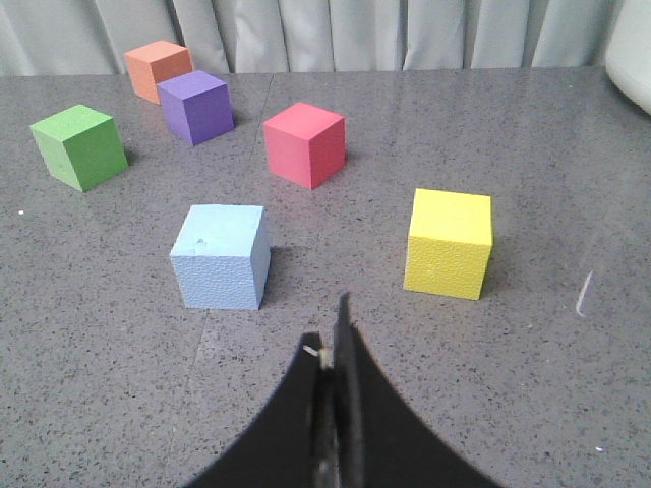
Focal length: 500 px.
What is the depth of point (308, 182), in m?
0.521
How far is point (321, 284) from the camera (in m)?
0.421
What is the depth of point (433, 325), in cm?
38.2
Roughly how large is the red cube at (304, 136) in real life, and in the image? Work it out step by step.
True size ≈ 9.1 cm
Opposite edges: (304, 103), (304, 185)
Size in pixels = 185 − 103 = 82 px
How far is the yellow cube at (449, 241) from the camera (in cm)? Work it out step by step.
True size ≈ 8.2 cm
Opposite edges: (443, 294), (456, 193)
Size in pixels = √((456 − 443)² + (294 − 193)²) = 102 px
Distance from the camera = focal length × true size ÷ size in pixels = 500 × 8.2 ÷ 102 = 40.2 cm
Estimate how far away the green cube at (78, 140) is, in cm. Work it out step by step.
True size ≈ 8.6 cm
Opposite edges: (65, 109), (97, 183)
Size in pixels = √((97 − 65)² + (183 − 109)²) = 81 px
Distance from the camera = focal length × true size ÷ size in pixels = 500 × 8.6 ÷ 81 = 53.1 cm
